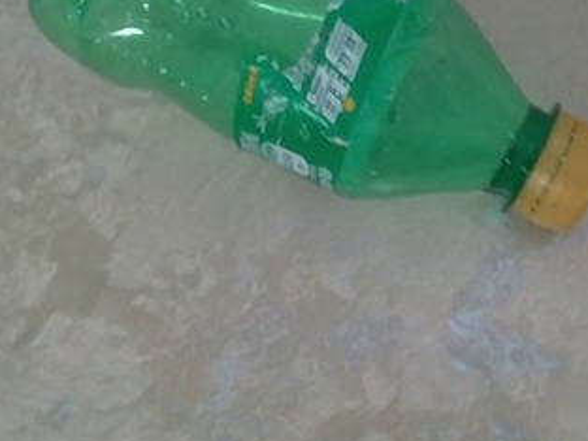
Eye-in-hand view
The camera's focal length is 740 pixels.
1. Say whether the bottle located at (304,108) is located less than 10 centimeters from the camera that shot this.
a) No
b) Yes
a
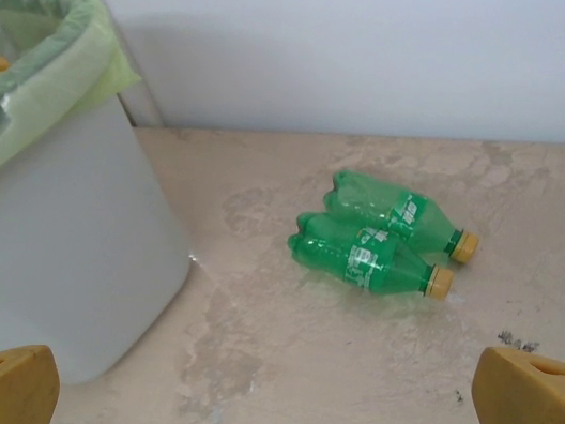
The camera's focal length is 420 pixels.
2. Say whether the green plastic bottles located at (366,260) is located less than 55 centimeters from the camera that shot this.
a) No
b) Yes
b
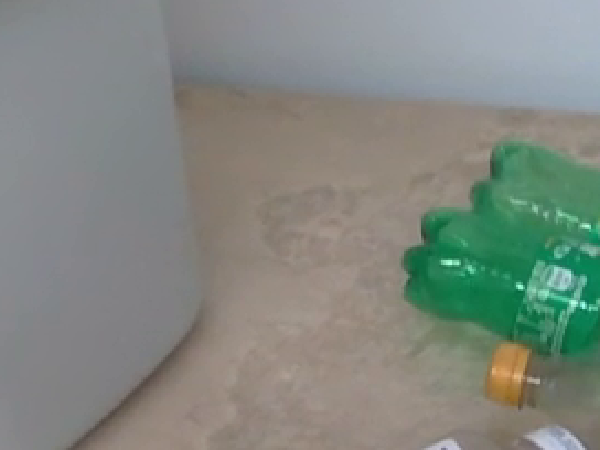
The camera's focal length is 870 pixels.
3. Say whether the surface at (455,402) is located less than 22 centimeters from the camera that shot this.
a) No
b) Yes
a
